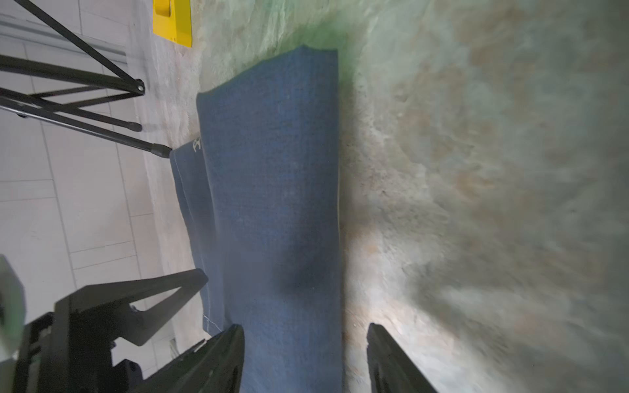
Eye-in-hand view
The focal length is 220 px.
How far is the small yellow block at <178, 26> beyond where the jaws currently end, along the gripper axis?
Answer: approx. 22.6 centimetres
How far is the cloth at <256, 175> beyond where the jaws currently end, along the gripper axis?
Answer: approx. 4.6 centimetres
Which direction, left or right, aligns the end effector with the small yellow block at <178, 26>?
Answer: left
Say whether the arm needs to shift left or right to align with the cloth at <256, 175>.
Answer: left
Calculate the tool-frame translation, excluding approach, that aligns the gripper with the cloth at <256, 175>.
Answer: 2.7 centimetres left, then 4.9 centimetres up
